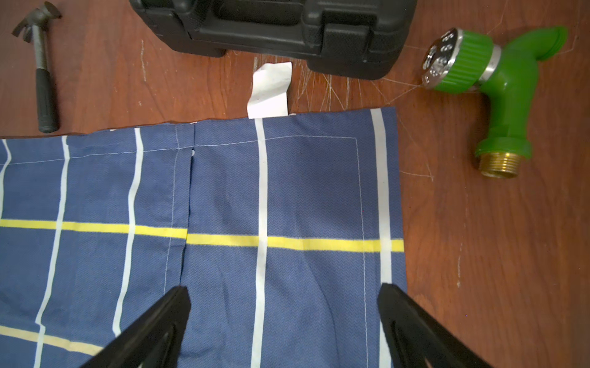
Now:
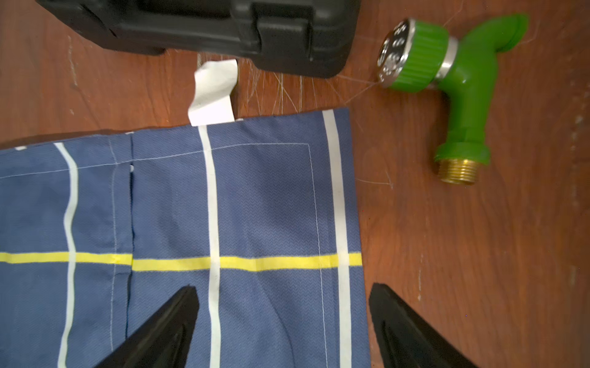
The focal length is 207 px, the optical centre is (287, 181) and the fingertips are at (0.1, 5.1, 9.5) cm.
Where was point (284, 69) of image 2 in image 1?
[337, 70]
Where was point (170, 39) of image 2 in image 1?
[239, 42]
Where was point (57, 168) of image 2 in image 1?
[126, 150]
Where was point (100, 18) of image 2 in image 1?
[183, 23]
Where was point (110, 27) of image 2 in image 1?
[189, 31]
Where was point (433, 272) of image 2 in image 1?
[472, 260]
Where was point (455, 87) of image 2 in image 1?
[497, 90]
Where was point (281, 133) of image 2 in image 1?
[330, 127]
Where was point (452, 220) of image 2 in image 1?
[491, 212]
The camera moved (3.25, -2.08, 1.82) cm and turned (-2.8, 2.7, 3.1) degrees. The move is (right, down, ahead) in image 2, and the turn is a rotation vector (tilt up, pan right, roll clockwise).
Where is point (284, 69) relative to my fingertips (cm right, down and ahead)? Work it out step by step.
Same point in image 1: (337, 70)
Lens distortion: small
Without the rotation = (337, 70) rotated by (2.8, -2.7, -3.1) degrees = (322, 55)
Shift in x = 322 - 284 = 38 px
Pixels from centre = 322 - 287 = 35 px
Depth = (focal length * move right - pixels from centre * move ahead) / shift = (207 * 3.25 - 35 * 1.82) / 38 = (672.75 - 63.7) / 38 = 609.05 / 38 = 16.0 cm
Right of the camera: about -0.2 cm
Down from the camera: about -8.1 cm
Offset = (right, down, depth) - fingertips = (-0.2, -8.1, 16.0) - (0.1, 5.1, 9.5) = (-0.3, -13.2, 6.5) cm
Between the fingers? no
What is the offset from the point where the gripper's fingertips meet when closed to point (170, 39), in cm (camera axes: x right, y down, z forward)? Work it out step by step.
Same point in image 1: (239, 42)
Lens distortion: small
Without the rotation = (239, 42) rotated by (2.8, -2.7, -3.1) degrees = (219, 28)
Shift in x = 219 - 170 = 49 px
Pixels from centre = 219 - 287 = -68 px
Depth = (focal length * move right - pixels from centre * move ahead) / shift = (207 * 3.25 - (-68) * 1.82) / 49 = (672.75 - (-123.76)) / 49 = 796.51 / 49 = 16.3 cm
Right of the camera: about -9.2 cm
Down from the camera: about -10.5 cm
Offset = (right, down, depth) - fingertips = (-9.2, -10.5, 16.3) - (0.1, 5.1, 9.5) = (-9.3, -15.6, 6.8) cm
Between the fingers? no
